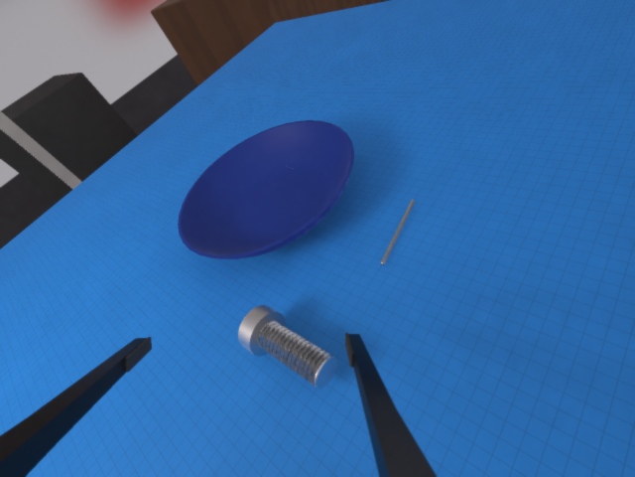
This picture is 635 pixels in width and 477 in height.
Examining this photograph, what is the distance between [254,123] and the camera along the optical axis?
1.539 ft

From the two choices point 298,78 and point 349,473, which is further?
point 298,78

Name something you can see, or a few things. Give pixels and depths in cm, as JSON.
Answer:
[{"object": "bowl", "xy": [267, 191], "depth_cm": 34.5}, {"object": "bolt", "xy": [286, 346], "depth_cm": 20.1}]

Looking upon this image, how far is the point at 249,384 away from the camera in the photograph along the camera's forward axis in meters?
0.220

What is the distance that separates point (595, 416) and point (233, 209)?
30.8 cm

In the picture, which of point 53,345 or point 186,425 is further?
point 53,345

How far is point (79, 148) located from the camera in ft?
5.715

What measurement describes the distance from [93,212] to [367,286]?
44.0 cm

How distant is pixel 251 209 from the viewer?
336mm

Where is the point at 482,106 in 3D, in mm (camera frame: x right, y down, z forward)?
(154, -123, 311)

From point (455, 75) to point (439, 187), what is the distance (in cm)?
17.2

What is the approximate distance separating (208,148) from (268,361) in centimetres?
34.6

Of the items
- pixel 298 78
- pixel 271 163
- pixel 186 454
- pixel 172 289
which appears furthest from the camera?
pixel 298 78

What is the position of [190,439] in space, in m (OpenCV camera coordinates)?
(-0.080, 0.127, 0.210)

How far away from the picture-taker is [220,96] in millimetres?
589

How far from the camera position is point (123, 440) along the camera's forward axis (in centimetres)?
22.8

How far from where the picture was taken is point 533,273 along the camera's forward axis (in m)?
0.198

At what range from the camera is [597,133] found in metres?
0.244
